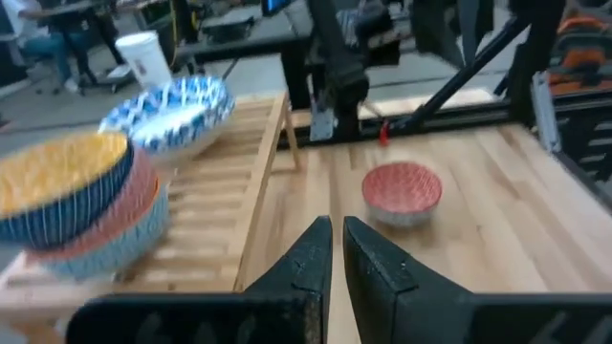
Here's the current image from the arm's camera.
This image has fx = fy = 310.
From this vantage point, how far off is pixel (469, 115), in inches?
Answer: About 26.2 in.
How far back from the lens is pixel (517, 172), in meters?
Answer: About 0.529 m from the camera.
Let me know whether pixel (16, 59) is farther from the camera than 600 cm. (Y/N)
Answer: N
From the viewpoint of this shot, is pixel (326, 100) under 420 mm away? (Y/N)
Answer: N
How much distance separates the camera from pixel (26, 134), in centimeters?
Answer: Approximately 305.8 cm.
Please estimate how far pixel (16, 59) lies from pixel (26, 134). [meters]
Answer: That's roughly 1.750 m.
